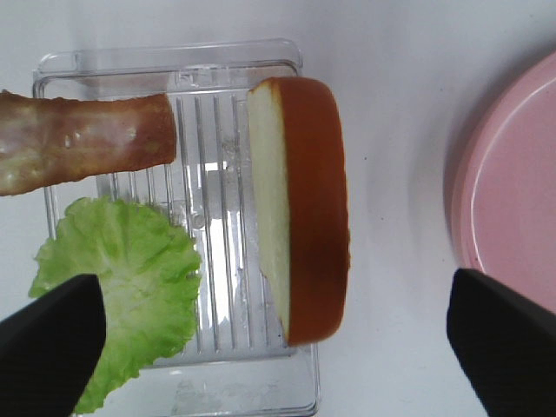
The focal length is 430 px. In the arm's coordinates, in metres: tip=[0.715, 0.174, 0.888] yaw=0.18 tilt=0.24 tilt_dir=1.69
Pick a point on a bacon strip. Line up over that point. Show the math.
Bacon strip: at (56, 141)
Going straight down, the gripper lands at: (274, 283)
Offset right in the image ~ -0.109 m
Offset up in the image ~ 0.042 m
Image right, in the arm's axes = (cos(yaw), sin(yaw)) = (cos(0.18), sin(0.18)) = (0.984, 0.179)
Image up, in the arm's axes = (-sin(yaw), cos(yaw)) = (-0.179, 0.984)
Move = offset right * image right + offset up * image up = -0.109 * (0.984, 0.179) + 0.042 * (-0.179, 0.984) = (-0.115, 0.022) m
Goal = tip + move = (0.715, 0.174) + (-0.115, 0.022) = (0.600, 0.196) m
Length of the move = sqrt((-0.115)**2 + 0.022**2) = 0.117 m
Lined up to begin with (within 0.02 m)? 0.117 >= 0.02, so no
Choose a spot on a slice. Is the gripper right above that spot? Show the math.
Slice: at (294, 119)
Going straight down, the gripper lands at: (274, 283)
Offset right in the image ~ 0.005 m
Offset up in the image ~ 0.052 m
Image right, in the arm's axes = (cos(yaw), sin(yaw)) = (cos(0.18), sin(0.18)) = (0.984, 0.179)
Image up, in the arm's axes = (-sin(yaw), cos(yaw)) = (-0.179, 0.984)
Move = offset right * image right + offset up * image up = 0.005 * (0.984, 0.179) + 0.052 * (-0.179, 0.984) = (-0.004, 0.052) m
Goal = tip + move = (0.715, 0.174) + (-0.004, 0.052) = (0.711, 0.226) m
Length of the move = sqrt((-0.004)**2 + 0.052**2) = 0.052 m
Lined up (within 0.02 m)? 0.052 >= 0.02, so no
